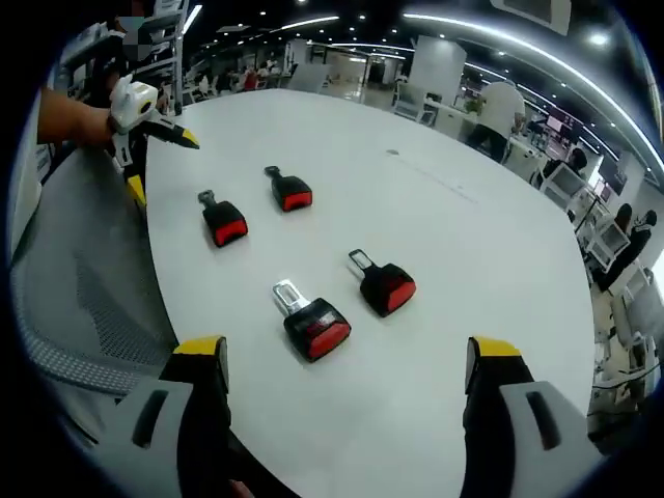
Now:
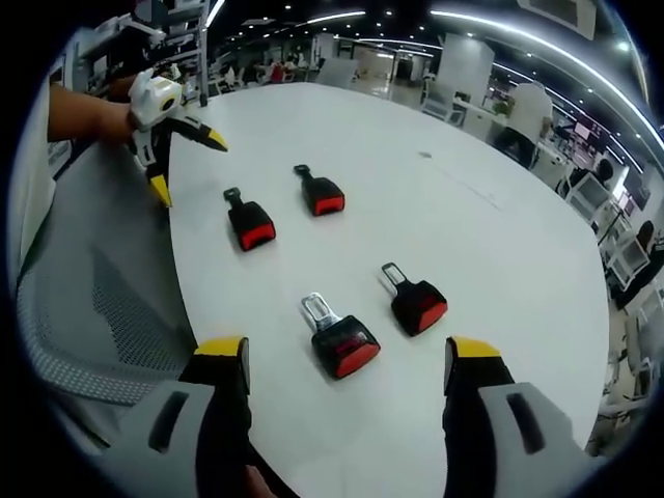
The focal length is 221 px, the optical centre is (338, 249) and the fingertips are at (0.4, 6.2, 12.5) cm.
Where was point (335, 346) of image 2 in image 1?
[307, 327]
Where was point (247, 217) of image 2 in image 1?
[220, 215]
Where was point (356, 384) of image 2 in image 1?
[330, 365]
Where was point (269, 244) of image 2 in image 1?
[242, 239]
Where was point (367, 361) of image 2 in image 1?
[340, 342]
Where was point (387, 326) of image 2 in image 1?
[357, 307]
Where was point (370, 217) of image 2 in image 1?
[338, 210]
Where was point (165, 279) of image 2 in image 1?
[144, 277]
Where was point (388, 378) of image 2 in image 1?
[362, 357]
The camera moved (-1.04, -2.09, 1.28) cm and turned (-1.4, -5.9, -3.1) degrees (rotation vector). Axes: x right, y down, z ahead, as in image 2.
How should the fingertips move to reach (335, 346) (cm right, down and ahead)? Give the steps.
In image 1: (307, 327)
Lens distortion: too large to triangulate
Estimated depth ≈ 17.9 cm
Right of the camera ≈ -0.2 cm
Down from the camera ≈ 8.5 cm
Offset = (right, down, depth) - fingertips = (-0.2, 8.5, 17.9) - (0.4, 6.2, 12.5) = (-0.6, 2.3, 5.4) cm
Would closing now pinch that exact spot? no
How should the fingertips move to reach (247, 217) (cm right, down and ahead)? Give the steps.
In image 1: (220, 215)
Lens distortion: too large to triangulate
Estimated depth ≈ 26.9 cm
Right of the camera ≈ -11.9 cm
Down from the camera ≈ -4.2 cm
Offset = (right, down, depth) - fingertips = (-11.9, -4.2, 26.9) - (0.4, 6.2, 12.5) = (-12.3, -10.4, 14.4) cm
Would closing now pinch that exact spot? no
